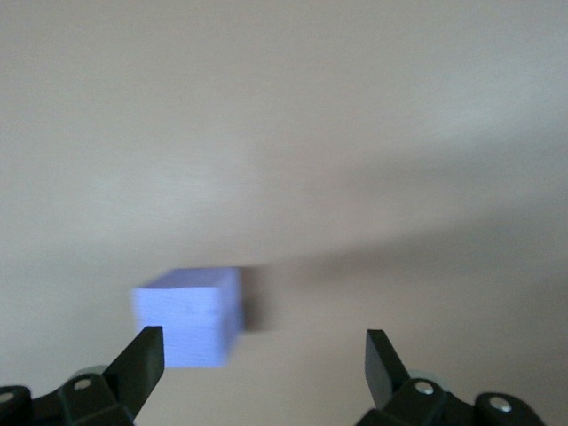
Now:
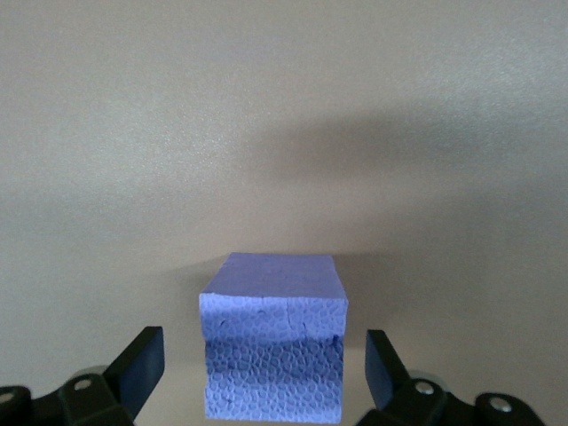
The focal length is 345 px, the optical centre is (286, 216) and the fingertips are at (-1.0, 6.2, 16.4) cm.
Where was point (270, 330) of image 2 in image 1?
[174, 309]
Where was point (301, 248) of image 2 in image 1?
[216, 263]
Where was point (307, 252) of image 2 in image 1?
[223, 265]
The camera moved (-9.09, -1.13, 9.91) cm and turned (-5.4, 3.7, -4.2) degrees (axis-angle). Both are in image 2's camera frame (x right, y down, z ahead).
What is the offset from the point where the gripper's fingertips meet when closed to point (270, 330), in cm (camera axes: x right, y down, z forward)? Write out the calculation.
In image 1: (174, 309)
Lens distortion: small
Without the rotation = (174, 309) rotated by (5.4, -3.7, 4.2) degrees = (146, 267)
Parallax in x = 146 − 270 = -124 px
Pixels from centre = 146 − 286 = -140 px
Depth = (focal length × move right − pixels from centre × move ahead) ÷ parallax = (345 × (-9.09) − (-140) × 9.91) ÷ (-124) = (-3136.05 − (-1387.4)) ÷ (-124) = -1748.65 ÷ (-124) = 14.1 cm
Right of the camera = (x − centre x) × depth ÷ focal length = (270 − 286) × 14.1 ÷ 345 = -0.7 cm
Down from the camera = (y − centre y) × depth ÷ focal length = (330 − 216) × 14.1 ÷ 345 = 4.7 cm
Offset = (right, down, depth) − fingertips = (-0.7, 4.7, 14.1) − (-1.0, 6.2, 16.4) = (0.3, -1.5, -2.3) cm
Would the fingertips close on that exact spot? maybe
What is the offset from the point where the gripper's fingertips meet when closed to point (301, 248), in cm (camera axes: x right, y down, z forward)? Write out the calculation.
In image 1: (216, 263)
Lens distortion: small
Without the rotation = (216, 263) rotated by (5.4, -3.7, 4.2) degrees = (191, 225)
Parallax in x = 191 − 301 = -110 px
Pixels from centre = 191 − 286 = -95 px
Depth = (focal length × move right − pixels from centre × move ahead) ÷ parallax = (345 × (-9.09) − (-95) × 9.91) ÷ (-110) = (-3136.05 − (-941.45)) ÷ (-110) = -2194.6 ÷ (-110) = 20.0 cm
Right of the camera = (x − centre x) × depth ÷ focal length = (301 − 286) × 20.0 ÷ 345 = 0.9 cm
Down from the camera = (y − centre y) × depth ÷ focal length = (248 − 216) × 20.0 ÷ 345 = 1.9 cm
Offset = (right, down, depth) − fingertips = (0.9, 1.9, 20.0) − (-1.0, 6.2, 16.4) = (1.9, -4.3, 3.6) cm
Would the fingertips close on that exact spot? no
